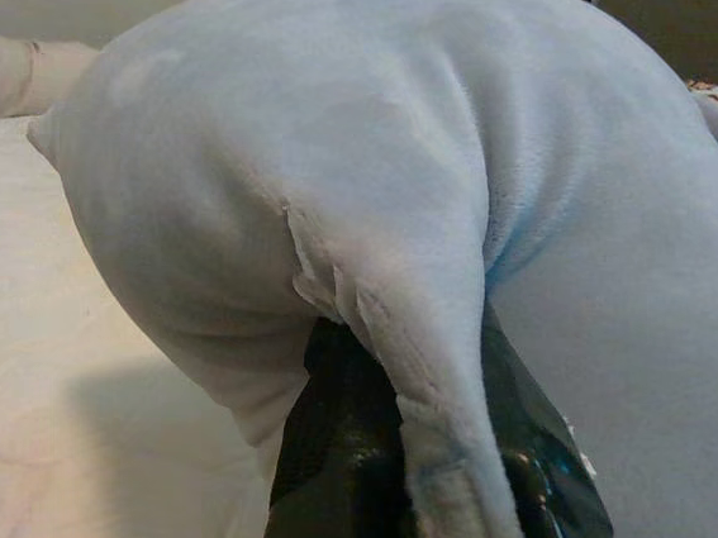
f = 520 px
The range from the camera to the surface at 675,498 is 77 mm.
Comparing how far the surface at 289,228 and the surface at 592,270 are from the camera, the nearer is the surface at 289,228.
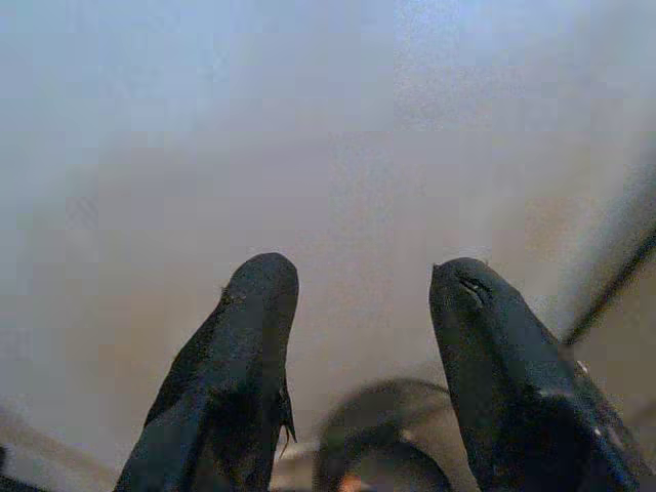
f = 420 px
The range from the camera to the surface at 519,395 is 61 mm.
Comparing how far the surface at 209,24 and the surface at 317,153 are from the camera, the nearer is the surface at 209,24.
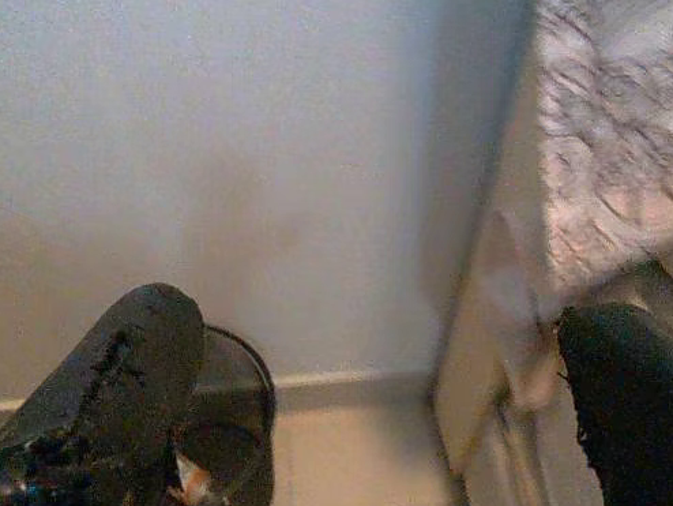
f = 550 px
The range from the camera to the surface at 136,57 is 396 mm.
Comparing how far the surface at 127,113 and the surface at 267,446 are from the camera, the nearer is the surface at 127,113.
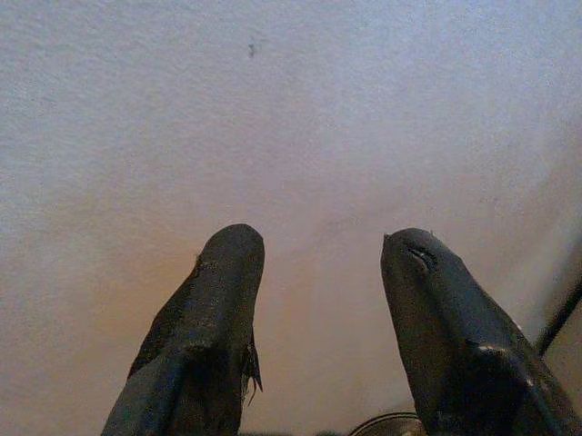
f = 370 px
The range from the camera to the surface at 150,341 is 63 mm.
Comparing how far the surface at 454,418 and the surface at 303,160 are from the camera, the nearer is the surface at 454,418.
